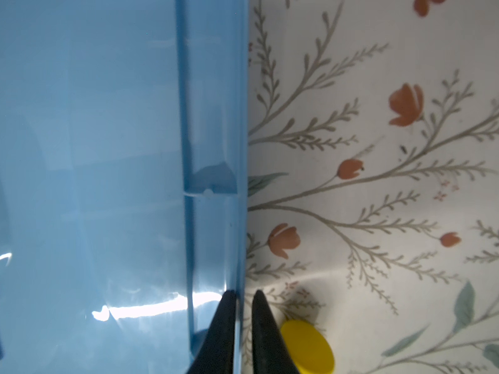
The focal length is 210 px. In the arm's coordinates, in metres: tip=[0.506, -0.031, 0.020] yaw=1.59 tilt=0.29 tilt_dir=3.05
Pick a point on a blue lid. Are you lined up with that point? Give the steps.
Blue lid: at (102, 112)
Where the gripper would land: (241, 289)
Error right in the picture: about -0.054 m
Error up in the picture: about 0.077 m
Picture right, in the arm's axes = (cos(yaw), sin(yaw)) = (cos(1.59), sin(1.59)) = (-0.019, 1.000)
Picture up, in the arm's axes = (-sin(yaw), cos(yaw)) = (-1.000, -0.019)
Move = error right * picture right + error up * picture up = -0.054 * (-0.019, 1.000) + 0.077 * (-1.000, -0.019) = (-0.076, -0.055) m
Goal = tip + move = (0.506, -0.031) + (-0.076, -0.055) = (0.430, -0.086) m
Length of the move = sqrt((-0.076)^2 + (-0.055)^2) = 0.094 m
Lined up (within 0.02 m)? 0.094 >= 0.02, so no
